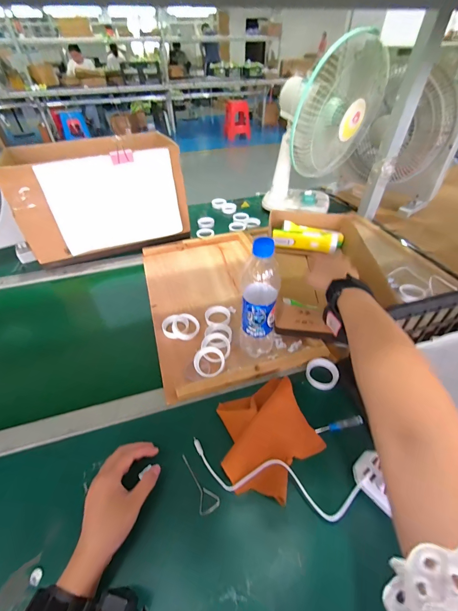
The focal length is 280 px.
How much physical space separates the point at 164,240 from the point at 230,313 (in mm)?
349

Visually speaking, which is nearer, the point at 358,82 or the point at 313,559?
the point at 313,559

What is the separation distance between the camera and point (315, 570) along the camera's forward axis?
0.316 meters

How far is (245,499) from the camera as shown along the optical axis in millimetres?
364

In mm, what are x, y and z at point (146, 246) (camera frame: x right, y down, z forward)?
(-241, -173, 806)

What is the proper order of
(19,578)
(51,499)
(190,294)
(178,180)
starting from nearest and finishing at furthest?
(19,578)
(51,499)
(190,294)
(178,180)

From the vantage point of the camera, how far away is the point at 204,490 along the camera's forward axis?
373 millimetres

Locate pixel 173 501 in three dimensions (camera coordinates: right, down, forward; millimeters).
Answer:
(-73, 259, 365)

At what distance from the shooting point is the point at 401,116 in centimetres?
72.1

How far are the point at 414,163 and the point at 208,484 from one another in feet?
3.379

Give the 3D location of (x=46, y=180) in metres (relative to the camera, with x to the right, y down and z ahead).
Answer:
(-0.412, -0.281, 0.621)

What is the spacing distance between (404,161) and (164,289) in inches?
33.45

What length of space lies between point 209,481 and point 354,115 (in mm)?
901

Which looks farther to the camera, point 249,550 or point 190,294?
point 190,294

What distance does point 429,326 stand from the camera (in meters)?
0.493

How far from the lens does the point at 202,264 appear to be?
75.3 centimetres

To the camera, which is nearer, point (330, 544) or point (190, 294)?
point (330, 544)

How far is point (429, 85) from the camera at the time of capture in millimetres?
761

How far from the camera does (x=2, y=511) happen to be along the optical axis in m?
0.364

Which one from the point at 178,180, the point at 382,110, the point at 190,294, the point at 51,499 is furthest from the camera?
the point at 382,110

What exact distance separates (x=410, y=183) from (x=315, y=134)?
14.67 inches

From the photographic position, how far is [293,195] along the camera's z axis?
99.5 centimetres

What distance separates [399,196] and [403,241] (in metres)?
0.215
